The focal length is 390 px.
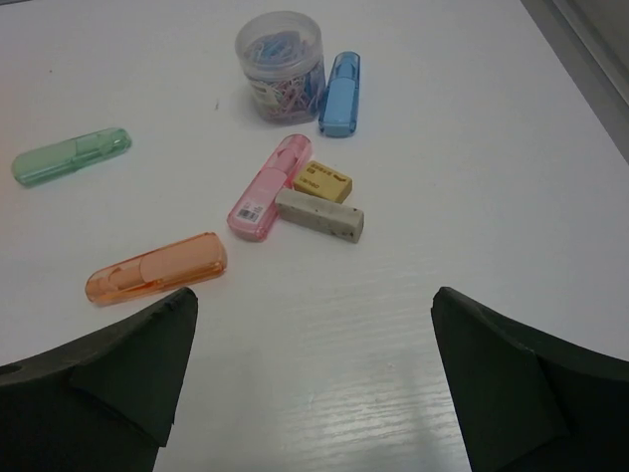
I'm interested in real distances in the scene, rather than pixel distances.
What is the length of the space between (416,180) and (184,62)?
238 millimetres

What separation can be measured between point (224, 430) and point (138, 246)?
5.07 inches

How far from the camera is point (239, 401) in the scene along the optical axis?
199mm

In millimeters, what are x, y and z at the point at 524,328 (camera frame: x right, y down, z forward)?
(54, 24, 99)

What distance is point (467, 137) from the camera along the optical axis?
270mm

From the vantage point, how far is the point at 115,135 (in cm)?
29.8

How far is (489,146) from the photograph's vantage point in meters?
0.265

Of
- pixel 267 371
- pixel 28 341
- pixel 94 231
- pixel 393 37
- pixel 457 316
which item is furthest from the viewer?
pixel 393 37

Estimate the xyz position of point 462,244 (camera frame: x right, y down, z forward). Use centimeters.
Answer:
(8.7, 0.5, 23.0)

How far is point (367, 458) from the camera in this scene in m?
0.180

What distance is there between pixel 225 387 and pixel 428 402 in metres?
0.103

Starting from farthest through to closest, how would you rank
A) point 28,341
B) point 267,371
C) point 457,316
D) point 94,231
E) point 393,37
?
point 393,37 > point 94,231 > point 28,341 > point 267,371 > point 457,316

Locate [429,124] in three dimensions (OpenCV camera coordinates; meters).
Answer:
(0.083, -0.080, 0.280)

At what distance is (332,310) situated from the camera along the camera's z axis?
21.8cm

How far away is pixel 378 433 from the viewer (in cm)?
18.5

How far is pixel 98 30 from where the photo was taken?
1.287 ft

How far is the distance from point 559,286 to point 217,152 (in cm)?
23.7

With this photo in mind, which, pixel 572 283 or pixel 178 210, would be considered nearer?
pixel 572 283

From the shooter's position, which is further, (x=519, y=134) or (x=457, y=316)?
(x=519, y=134)

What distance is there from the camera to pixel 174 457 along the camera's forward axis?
18.9cm

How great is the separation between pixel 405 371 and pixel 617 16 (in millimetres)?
358

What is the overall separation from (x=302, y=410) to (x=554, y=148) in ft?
0.756

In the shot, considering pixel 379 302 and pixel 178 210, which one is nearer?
pixel 379 302
